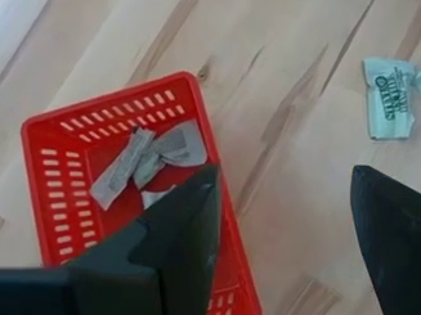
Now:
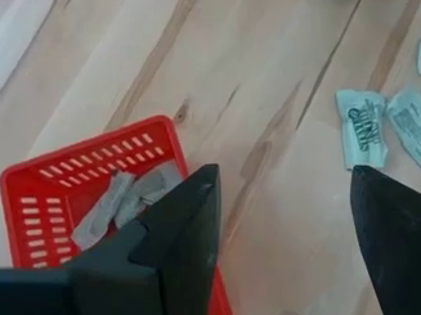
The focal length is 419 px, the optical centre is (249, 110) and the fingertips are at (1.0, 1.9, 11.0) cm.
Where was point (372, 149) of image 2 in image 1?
[398, 118]
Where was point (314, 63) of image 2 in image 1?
[342, 27]
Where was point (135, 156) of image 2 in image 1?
[156, 113]
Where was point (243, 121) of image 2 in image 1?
[267, 83]
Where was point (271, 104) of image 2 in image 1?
[295, 68]
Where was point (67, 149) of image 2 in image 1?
[88, 103]
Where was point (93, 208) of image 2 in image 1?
[112, 164]
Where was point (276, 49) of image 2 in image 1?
[303, 11]
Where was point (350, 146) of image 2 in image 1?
[375, 114]
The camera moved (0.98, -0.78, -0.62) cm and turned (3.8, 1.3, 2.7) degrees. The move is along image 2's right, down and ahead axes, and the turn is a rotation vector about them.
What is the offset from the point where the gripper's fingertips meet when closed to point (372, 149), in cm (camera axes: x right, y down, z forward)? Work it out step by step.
In image 1: (398, 118)
Lens distortion: small
Without the rotation = (398, 118) rotated by (-3.8, -1.3, -2.7) degrees = (389, 139)
Shift in x = 389 - 372 = 17 px
Pixels from centre = 389 - 249 = 140 px
Depth = (focal length * move right - pixels from centre * move ahead) / shift = (419 * 0.98 - 140 * (-0.62)) / 17 = (410.62 - (-86.8)) / 17 = 497.42 / 17 = 29.3 cm
Right of the camera = (x - centre x) * depth / focal length = (372 - 249) * 29.3 / 419 = 8.6 cm
Down from the camera = (y - centre y) * depth / focal length = (149 - 110) * 29.3 / 419 = 2.7 cm
From the fingertips = (right, down, depth) - fingertips = (8.6, 2.7, 29.3) - (1.0, 1.9, 11.0) = (7.6, 0.8, 18.3) cm
Between the fingers? no
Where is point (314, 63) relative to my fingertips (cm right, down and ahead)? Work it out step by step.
In image 1: (342, 27)
Lens distortion: small
Without the rotation = (342, 27) rotated by (-3.8, -1.3, -2.7) degrees = (328, 52)
Shift in x = 328 - 314 = 14 px
Pixels from centre = 328 - 249 = 79 px
Depth = (focal length * move right - pixels from centre * move ahead) / shift = (419 * 0.98 - 79 * (-0.62)) / 14 = (410.62 - (-48.98)) / 14 = 459.6 / 14 = 32.8 cm
Right of the camera = (x - centre x) * depth / focal length = (314 - 249) * 32.8 / 419 = 5.1 cm
Down from the camera = (y - centre y) * depth / focal length = (63 - 110) * 32.8 / 419 = -3.7 cm
From the fingertips = (right, down, depth) - fingertips = (5.1, -3.7, 32.8) - (1.0, 1.9, 11.0) = (4.1, -5.6, 21.8) cm
Between the fingers? no
